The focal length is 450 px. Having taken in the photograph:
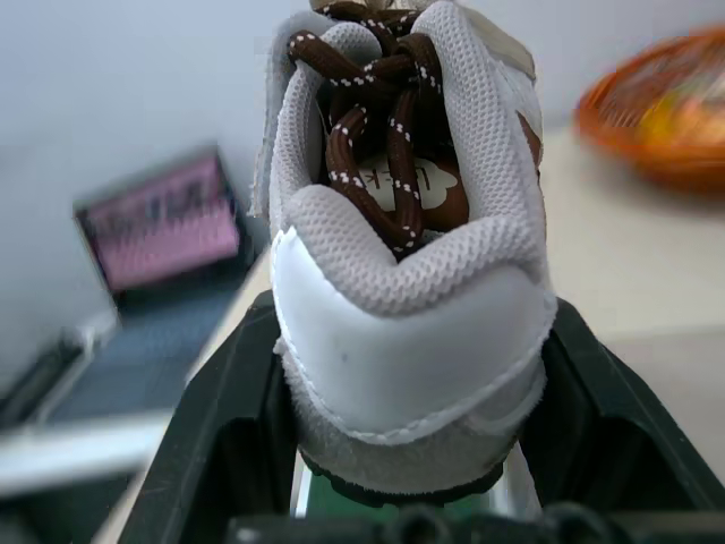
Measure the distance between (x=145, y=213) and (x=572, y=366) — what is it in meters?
0.800

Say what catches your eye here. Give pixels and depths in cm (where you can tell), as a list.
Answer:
- shoe [408,248]
- laptop [164,234]: 74.8 cm
- orange basket [663,108]: 39.1 cm

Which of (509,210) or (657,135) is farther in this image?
(657,135)

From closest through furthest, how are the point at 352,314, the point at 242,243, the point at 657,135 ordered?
the point at 352,314, the point at 657,135, the point at 242,243

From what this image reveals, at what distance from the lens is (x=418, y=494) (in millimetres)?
67

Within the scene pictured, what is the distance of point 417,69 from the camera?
2.79 inches

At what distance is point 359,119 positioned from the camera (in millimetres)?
71

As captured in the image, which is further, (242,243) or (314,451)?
(242,243)

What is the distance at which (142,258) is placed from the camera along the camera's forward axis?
0.775m

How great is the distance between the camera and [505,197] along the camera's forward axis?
0.199 ft

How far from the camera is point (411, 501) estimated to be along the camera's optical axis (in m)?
0.068

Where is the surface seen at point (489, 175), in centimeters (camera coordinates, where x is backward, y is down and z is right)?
(-6.3, -1.4, 1.8)

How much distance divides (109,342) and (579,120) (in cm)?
72.5

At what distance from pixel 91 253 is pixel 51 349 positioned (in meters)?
0.180

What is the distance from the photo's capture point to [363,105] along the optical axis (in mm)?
73

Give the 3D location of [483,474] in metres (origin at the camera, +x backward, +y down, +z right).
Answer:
(-0.069, 0.031, 0.019)

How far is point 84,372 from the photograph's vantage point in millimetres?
673
